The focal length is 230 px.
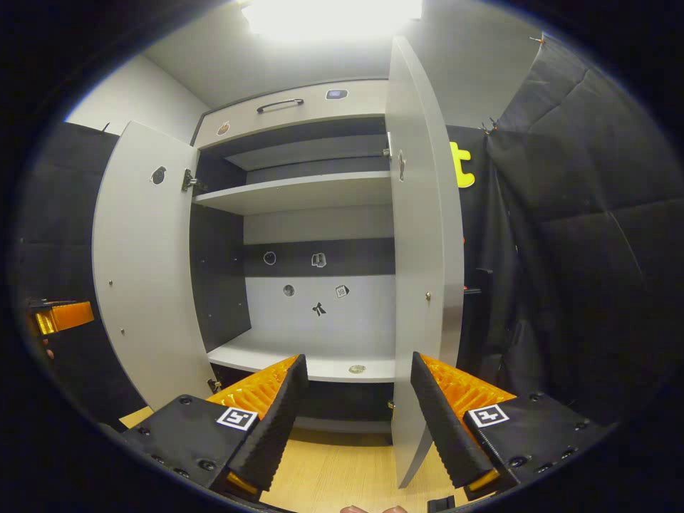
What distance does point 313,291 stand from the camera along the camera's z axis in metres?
0.654

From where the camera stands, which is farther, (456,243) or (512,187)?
(512,187)

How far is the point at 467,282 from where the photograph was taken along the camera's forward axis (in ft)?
2.692

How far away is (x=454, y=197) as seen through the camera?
0.425 ft

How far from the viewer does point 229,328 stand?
23.23 inches

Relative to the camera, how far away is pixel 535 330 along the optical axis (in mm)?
609

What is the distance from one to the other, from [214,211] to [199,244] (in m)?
0.117

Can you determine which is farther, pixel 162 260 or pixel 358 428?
pixel 358 428

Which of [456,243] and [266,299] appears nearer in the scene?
[456,243]

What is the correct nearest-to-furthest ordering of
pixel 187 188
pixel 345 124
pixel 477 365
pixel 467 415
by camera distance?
pixel 467 415 < pixel 345 124 < pixel 187 188 < pixel 477 365

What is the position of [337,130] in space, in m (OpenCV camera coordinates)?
(-0.015, -0.309, 0.429)

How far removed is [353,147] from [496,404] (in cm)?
61.6

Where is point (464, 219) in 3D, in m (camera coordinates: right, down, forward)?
(0.497, -0.177, 0.825)

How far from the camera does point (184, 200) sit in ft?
1.504

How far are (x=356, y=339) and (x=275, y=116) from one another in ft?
2.260

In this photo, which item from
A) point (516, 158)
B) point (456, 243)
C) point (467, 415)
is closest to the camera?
point (467, 415)

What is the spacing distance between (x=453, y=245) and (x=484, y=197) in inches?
35.99

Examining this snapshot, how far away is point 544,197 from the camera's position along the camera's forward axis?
0.474 meters

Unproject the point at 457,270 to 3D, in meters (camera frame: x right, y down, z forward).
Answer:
(0.072, 0.010, 0.130)

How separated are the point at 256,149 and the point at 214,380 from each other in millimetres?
717

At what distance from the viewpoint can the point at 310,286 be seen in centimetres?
65.5

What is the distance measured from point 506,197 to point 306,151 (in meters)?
0.802

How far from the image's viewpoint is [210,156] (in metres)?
0.512
